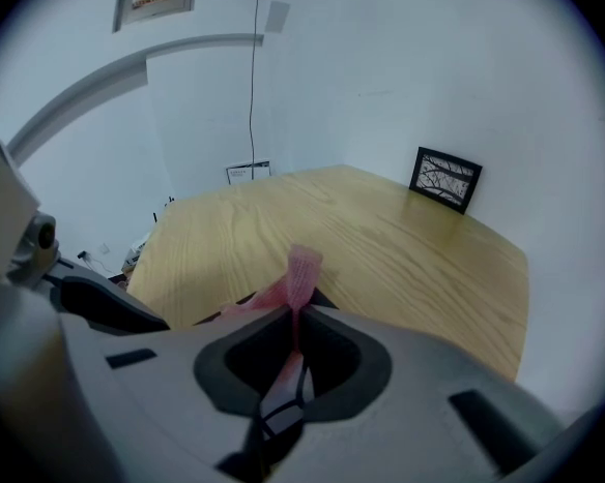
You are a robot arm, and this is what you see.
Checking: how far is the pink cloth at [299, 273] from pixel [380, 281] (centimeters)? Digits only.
9.8
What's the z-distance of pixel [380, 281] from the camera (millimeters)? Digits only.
154
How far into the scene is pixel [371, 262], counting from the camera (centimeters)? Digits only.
17.5
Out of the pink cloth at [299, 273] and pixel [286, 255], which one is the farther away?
pixel [286, 255]
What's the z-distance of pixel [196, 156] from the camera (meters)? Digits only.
0.725
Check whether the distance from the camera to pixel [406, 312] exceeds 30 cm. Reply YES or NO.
NO
